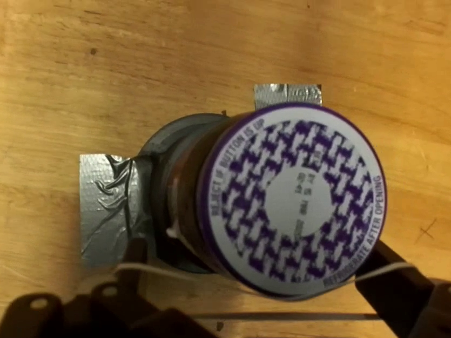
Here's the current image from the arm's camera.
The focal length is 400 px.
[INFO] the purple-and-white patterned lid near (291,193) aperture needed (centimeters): 6.6
